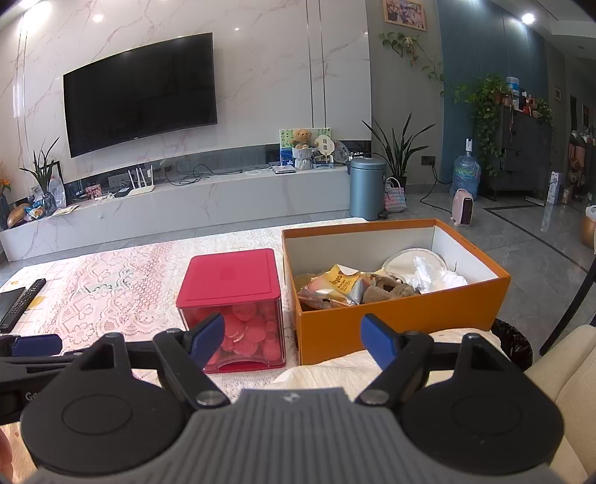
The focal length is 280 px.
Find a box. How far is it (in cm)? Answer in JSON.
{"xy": [234, 285], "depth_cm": 31.0}
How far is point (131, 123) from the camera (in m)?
1.54
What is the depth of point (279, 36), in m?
1.55
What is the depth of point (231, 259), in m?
0.36
